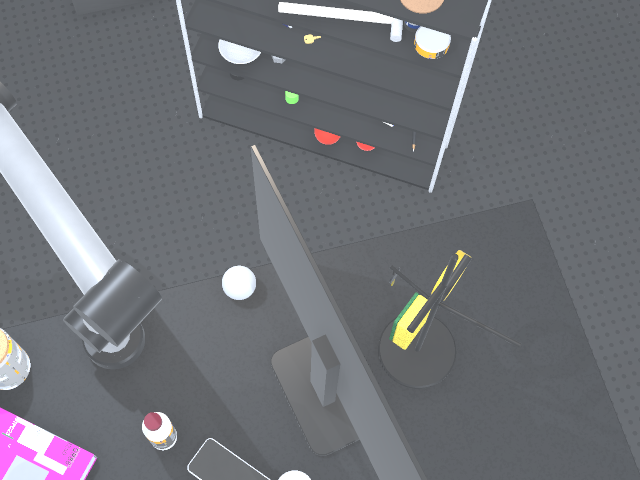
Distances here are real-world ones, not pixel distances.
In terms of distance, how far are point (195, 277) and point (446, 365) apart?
1103mm

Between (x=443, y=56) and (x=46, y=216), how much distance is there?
1162mm

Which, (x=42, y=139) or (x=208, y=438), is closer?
(x=208, y=438)

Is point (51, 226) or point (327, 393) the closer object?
point (51, 226)

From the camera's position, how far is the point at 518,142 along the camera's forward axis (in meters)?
2.917

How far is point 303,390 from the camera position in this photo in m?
1.794

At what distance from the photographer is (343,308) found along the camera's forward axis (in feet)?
6.127

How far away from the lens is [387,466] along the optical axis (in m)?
1.529

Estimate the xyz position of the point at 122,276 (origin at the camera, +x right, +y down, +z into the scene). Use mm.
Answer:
(-284, 53, 1369)

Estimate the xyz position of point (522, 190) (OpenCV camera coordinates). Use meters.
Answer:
(0.608, -0.149, 2.855)

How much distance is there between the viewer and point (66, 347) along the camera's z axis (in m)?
1.827

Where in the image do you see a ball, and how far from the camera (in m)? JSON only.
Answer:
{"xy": [239, 282], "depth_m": 1.816}

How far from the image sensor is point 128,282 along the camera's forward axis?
136.6 cm

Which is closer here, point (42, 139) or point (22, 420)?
point (22, 420)

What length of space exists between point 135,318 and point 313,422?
52.2cm

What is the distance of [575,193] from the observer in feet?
9.363

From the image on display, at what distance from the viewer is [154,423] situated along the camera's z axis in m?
1.632

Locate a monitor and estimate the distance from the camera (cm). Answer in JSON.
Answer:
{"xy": [328, 353], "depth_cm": 154.3}

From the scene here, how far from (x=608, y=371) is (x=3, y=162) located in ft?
5.860
